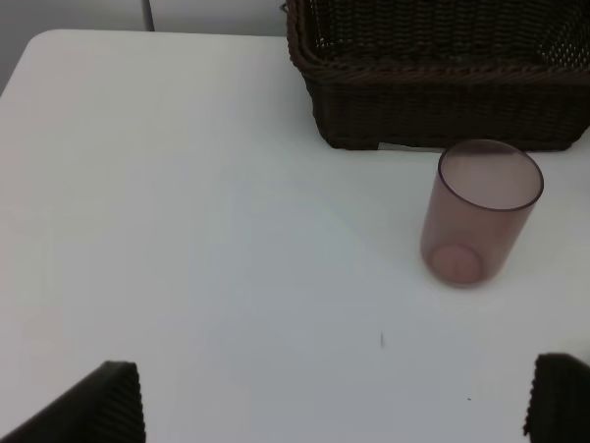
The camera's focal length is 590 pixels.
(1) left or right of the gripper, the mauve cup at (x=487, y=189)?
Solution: right
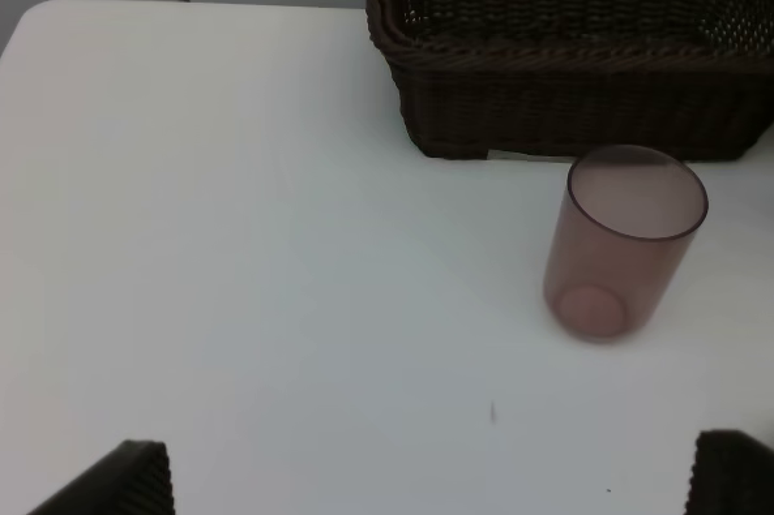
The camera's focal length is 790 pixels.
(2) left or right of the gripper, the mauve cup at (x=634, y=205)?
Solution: right
